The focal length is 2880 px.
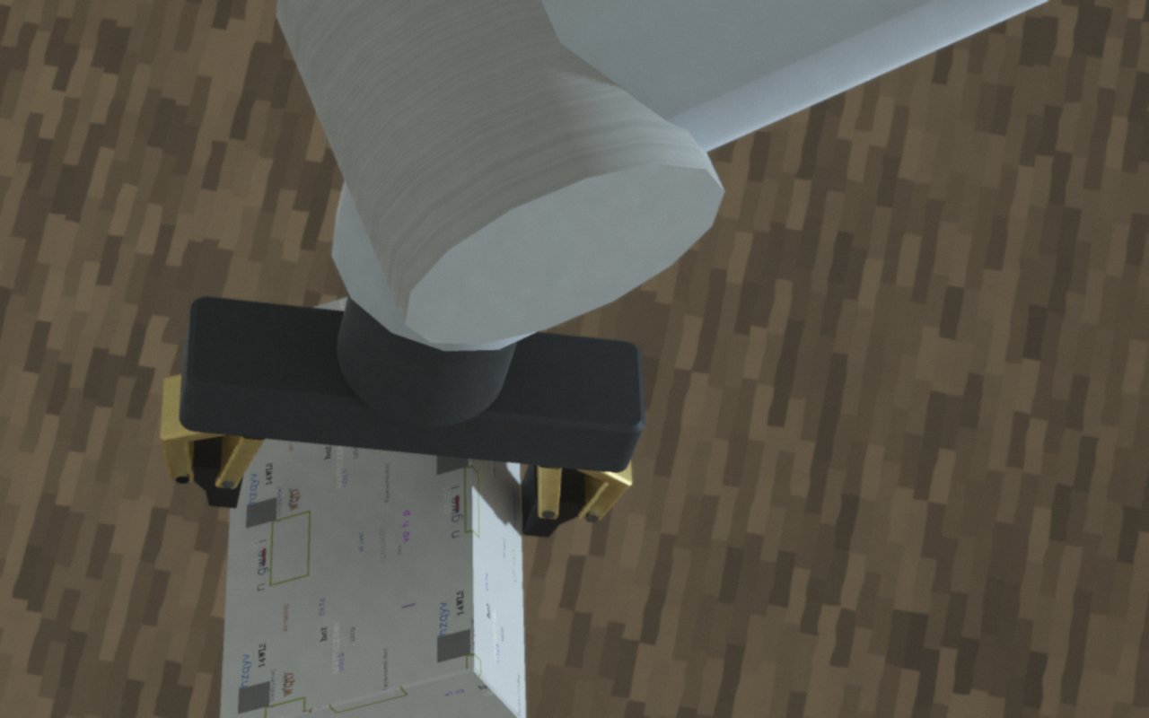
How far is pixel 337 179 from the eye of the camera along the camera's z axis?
7.955 ft

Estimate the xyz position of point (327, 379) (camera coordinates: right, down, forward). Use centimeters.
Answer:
(-7.8, 0.6, 90.5)

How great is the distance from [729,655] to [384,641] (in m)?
1.351

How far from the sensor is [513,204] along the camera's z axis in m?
0.757

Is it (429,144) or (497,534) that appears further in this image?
(497,534)

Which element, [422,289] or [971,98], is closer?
[422,289]

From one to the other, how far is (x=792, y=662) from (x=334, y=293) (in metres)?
0.491

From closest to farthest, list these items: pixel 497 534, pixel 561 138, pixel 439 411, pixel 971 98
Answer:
pixel 561 138
pixel 439 411
pixel 497 534
pixel 971 98

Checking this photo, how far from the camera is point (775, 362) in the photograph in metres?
2.336

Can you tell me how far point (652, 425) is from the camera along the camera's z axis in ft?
7.638

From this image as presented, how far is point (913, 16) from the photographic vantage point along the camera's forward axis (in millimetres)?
768

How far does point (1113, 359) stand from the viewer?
90.92 inches

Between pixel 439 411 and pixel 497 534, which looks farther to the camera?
pixel 497 534

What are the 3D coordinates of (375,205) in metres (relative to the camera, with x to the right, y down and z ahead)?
(-0.054, -0.042, 0.788)

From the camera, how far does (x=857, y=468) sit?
7.547 ft

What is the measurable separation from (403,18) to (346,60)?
0.073ft

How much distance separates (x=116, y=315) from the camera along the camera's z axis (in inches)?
94.64

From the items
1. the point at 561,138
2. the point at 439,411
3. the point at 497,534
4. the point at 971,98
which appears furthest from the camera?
the point at 971,98

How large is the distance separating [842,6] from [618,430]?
0.661 ft

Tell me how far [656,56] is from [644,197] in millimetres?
39

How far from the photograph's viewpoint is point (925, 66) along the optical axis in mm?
2407

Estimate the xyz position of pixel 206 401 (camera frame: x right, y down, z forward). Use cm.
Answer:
(-11.5, 1.3, 89.9)

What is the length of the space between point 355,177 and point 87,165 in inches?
66.63
